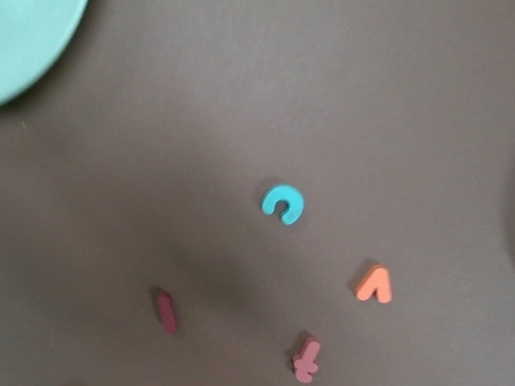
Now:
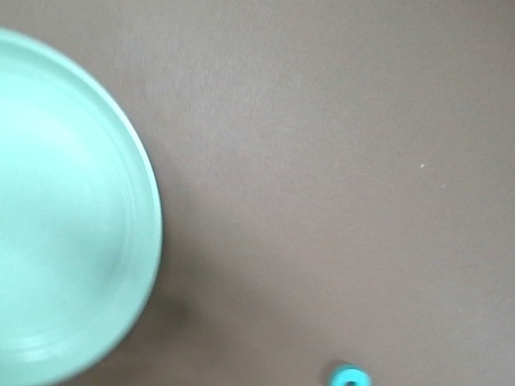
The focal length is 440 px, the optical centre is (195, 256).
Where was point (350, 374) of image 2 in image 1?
[284, 191]
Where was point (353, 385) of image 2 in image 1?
[285, 205]
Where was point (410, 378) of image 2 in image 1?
[347, 214]
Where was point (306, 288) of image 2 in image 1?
[254, 83]
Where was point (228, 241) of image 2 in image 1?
[178, 8]
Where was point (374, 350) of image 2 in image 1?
[315, 173]
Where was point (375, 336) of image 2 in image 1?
[319, 157]
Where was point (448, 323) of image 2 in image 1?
[400, 159]
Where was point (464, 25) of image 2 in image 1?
out of view
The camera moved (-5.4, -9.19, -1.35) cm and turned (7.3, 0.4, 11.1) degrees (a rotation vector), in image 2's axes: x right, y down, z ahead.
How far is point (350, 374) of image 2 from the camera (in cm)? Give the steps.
In image 1: (284, 191)
Lens distortion: small
With the camera's turn undone = (284, 191) rotated by (-7.3, -0.4, -11.1) degrees = (271, 232)
Disparity in y = 232 - 374 = -142 px
Pixels from centre = 232 - 256 = -24 px
Depth = (focal length * move down - pixels from centre * move ahead) / disparity = (440 * (-9.19) - (-24) * (-1.35)) / (-142) = (-4043.6 - 32.4) / (-142) = -4076 / (-142) = 28.7 cm
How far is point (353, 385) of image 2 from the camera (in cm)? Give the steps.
In image 1: (285, 205)
Lens distortion: small
With the camera's turn undone = (285, 205) rotated by (-7.3, -0.4, -11.1) degrees = (275, 245)
Disparity in y = 245 - 385 = -140 px
Pixels from centre = 245 - 256 = -11 px
Depth = (focal length * move down - pixels from centre * move ahead) / disparity = (440 * (-9.19) - (-11) * (-1.35)) / (-140) = (-4043.6 - 14.85) / (-140) = -4058.45 / (-140) = 29.0 cm
